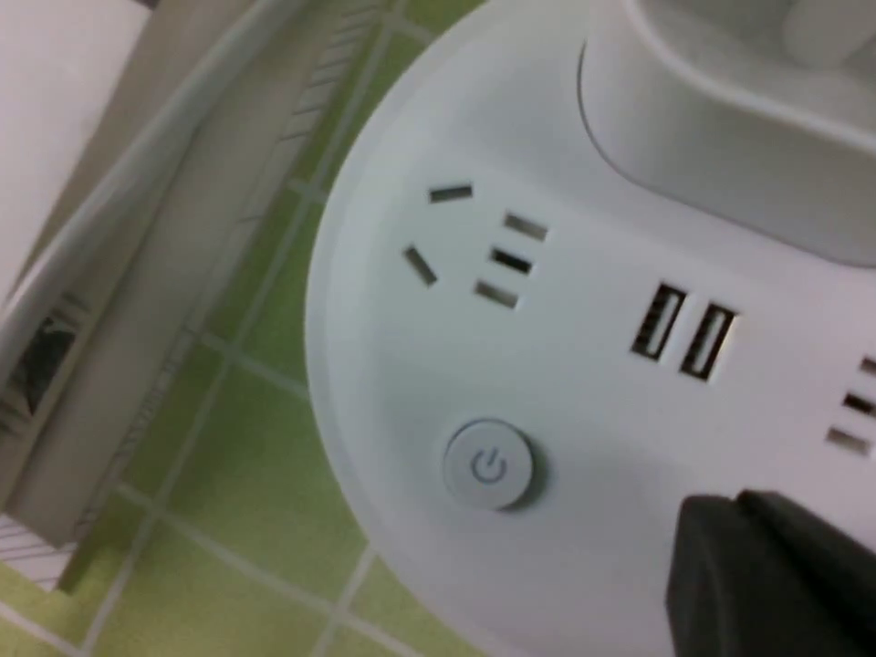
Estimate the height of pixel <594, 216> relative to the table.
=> Around 3.0 cm.
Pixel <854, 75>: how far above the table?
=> Around 2.7 cm.
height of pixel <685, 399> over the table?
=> Around 3.0 cm.
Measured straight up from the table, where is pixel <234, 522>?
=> Around 0.0 cm.
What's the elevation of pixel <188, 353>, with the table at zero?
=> Around 0.0 cm.
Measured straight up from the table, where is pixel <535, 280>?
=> Around 3.0 cm.
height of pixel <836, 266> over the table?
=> Around 3.0 cm.
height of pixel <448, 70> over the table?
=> Around 2.6 cm.
